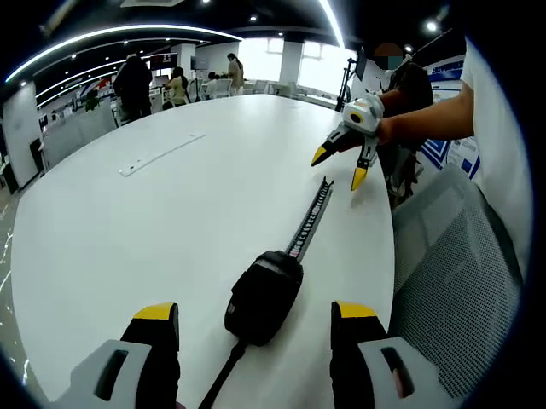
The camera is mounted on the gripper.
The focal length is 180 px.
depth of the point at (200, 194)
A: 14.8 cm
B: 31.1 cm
B: 31.1 cm
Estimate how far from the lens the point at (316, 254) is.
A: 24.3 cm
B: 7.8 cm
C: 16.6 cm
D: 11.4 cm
A: 24.3 cm
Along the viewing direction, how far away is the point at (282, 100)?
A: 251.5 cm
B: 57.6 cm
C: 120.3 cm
C: 120.3 cm
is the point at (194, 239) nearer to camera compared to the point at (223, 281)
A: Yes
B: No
B: No
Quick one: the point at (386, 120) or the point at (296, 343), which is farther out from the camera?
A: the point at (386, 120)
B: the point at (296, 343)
A: the point at (386, 120)
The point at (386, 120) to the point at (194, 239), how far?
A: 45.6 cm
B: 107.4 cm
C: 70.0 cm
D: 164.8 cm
A: 45.6 cm
